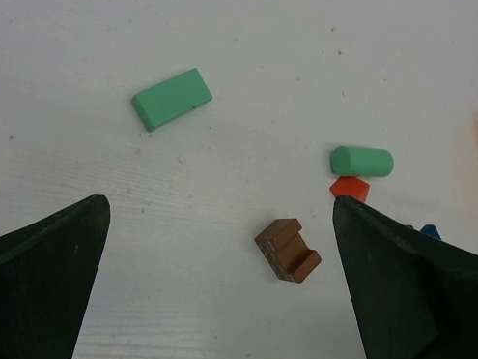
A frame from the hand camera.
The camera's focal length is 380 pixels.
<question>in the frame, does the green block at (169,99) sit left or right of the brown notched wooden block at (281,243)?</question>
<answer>Left</answer>
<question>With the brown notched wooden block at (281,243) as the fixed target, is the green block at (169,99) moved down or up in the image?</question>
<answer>Down</answer>
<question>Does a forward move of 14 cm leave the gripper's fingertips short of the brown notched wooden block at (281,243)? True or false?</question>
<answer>False</answer>
